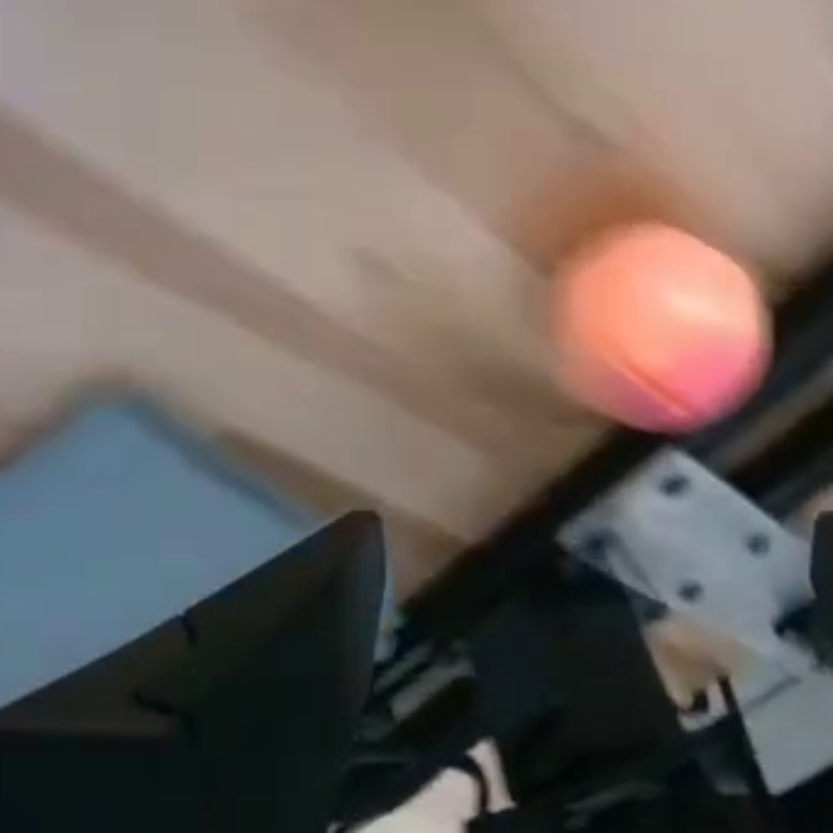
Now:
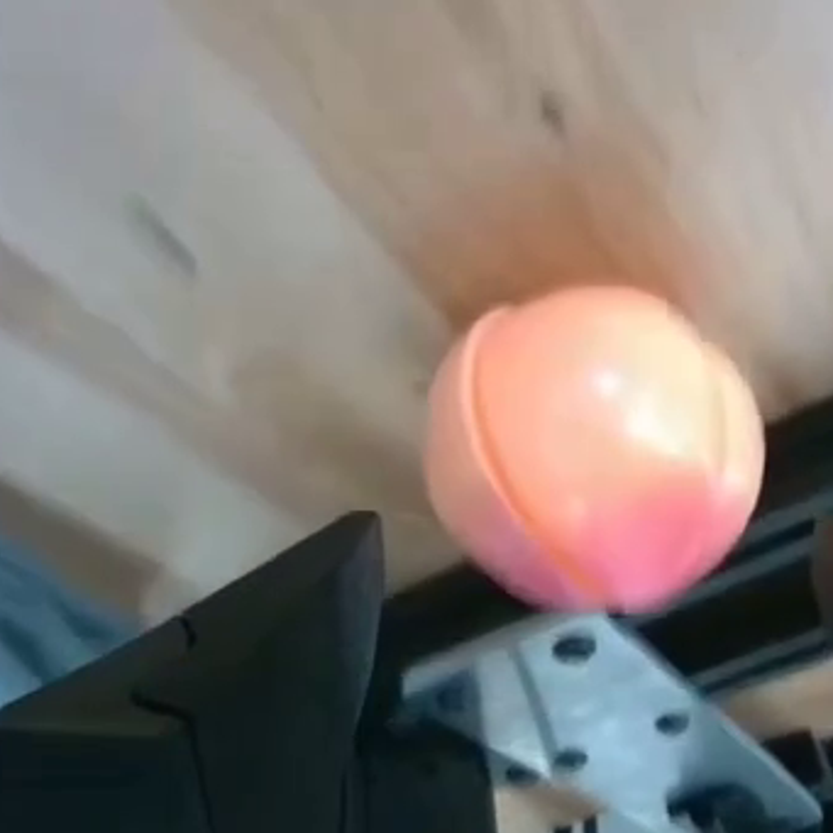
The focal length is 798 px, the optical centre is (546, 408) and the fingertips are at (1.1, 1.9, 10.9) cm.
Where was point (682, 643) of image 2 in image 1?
[751, 476]
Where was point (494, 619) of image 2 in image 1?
[615, 476]
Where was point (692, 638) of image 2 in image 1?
[757, 472]
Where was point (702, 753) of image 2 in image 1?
[788, 569]
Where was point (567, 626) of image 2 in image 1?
[668, 471]
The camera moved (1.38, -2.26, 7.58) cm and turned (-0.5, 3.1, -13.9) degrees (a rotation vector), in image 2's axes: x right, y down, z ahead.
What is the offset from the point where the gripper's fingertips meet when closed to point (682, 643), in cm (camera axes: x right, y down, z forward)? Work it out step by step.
Match in image 1: (751, 476)
Lens distortion: small
Without the rotation = (751, 476) rotated by (0.5, -3.1, 13.9) degrees = (685, 510)
Shift in y = 510 - 643 = -133 px
Pixels from centre = 510 - 408 = 102 px
Depth = (focal length * move down - pixels from centre * move ahead) / shift = (798 * (-2.26) - 102 * 7.58) / (-133) = (-1803.48 - 773.16) / (-133) = -2576.64 / (-133) = 19.4 cm
Right of the camera = (x - centre x) * depth / focal length = (682 - 546) * 19.4 / 798 = 3.3 cm
Down from the camera = (y - centre y) * depth / focal length = (643 - 408) * 19.4 / 798 = 5.7 cm
Offset = (right, down, depth) - fingertips = (3.3, 5.7, 19.4) - (1.1, 1.9, 10.9) = (2.2, 3.8, 8.5) cm
Between the fingers? no
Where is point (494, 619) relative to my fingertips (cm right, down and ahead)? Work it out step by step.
Match in image 1: (615, 476)
Lens distortion: small
Without the rotation = (615, 476) rotated by (0.5, -3.1, 13.9) degrees = (555, 478)
Shift in y = 478 - 619 = -141 px
Pixels from centre = 478 - 408 = 70 px
Depth = (focal length * move down - pixels from centre * move ahead) / shift = (798 * (-2.26) - 70 * 7.58) / (-141) = (-1803.48 - 530.6) / (-141) = -2334.08 / (-141) = 16.6 cm
Right of the camera = (x - centre x) * depth / focal length = (494 - 546) * 16.6 / 798 = -1.1 cm
Down from the camera = (y - centre y) * depth / focal length = (619 - 408) * 16.6 / 798 = 4.4 cm
Offset = (right, down, depth) - fingertips = (-1.1, 4.4, 16.6) - (1.1, 1.9, 10.9) = (-2.2, 2.5, 5.7) cm
Between the fingers? no
